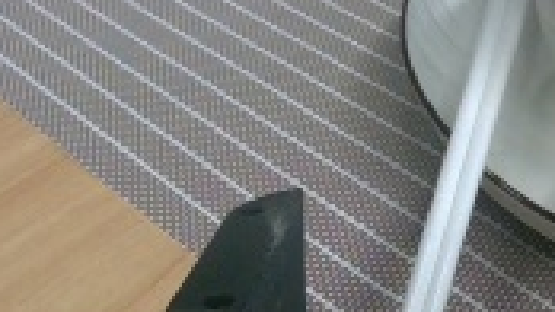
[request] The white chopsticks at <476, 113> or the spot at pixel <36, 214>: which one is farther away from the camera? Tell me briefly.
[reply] The spot at pixel <36, 214>, I'd say.
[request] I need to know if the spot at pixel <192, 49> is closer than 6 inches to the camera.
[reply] No
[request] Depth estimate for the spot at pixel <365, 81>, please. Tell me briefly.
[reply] Around 9.6 inches.
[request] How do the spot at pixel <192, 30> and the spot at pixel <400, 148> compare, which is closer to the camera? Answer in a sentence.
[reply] The spot at pixel <400, 148> is in front.
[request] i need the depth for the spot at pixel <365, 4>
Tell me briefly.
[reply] Roughly 10.9 inches.
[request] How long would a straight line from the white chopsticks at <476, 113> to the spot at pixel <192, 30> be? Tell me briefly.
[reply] About 5.2 inches, straight-line.
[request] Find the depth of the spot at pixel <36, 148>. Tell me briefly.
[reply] Maybe 9.2 inches.
